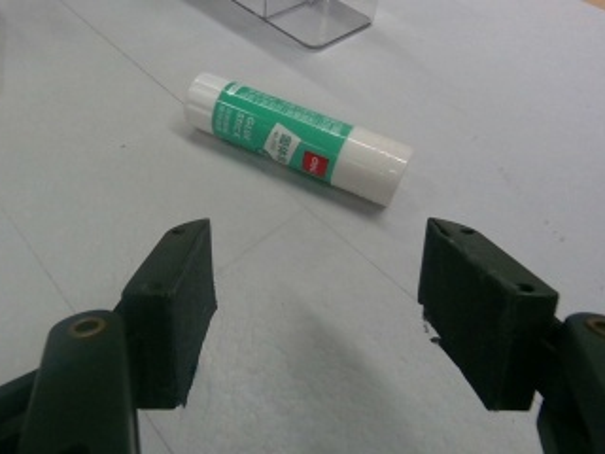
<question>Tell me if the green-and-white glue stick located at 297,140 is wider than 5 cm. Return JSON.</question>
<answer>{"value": false}</answer>
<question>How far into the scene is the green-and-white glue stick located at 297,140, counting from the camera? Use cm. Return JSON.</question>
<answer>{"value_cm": 16.4}</answer>
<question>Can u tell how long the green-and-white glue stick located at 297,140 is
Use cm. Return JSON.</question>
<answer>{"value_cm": 9.7}</answer>
